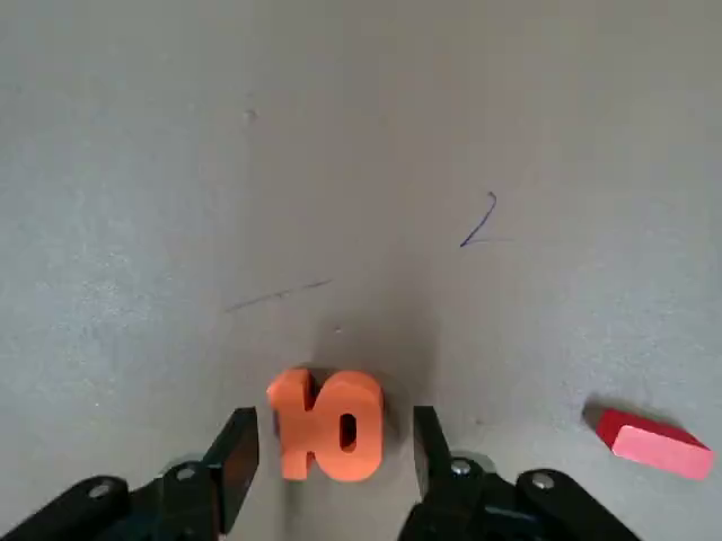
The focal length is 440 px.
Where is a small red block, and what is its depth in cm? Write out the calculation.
Location: (635, 438)
Edge pixels: (648, 464), (662, 422)
Size in pixels = √((662 - 648)² + (464 - 422)²) = 44 px
True size ≈ 1.5 cm
Distance = focal length × true size / size in pixels = 440 × 1.5 / 44 = 15.0 cm
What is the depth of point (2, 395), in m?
0.171
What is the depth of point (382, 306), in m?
0.153
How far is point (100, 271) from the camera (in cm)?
16.0
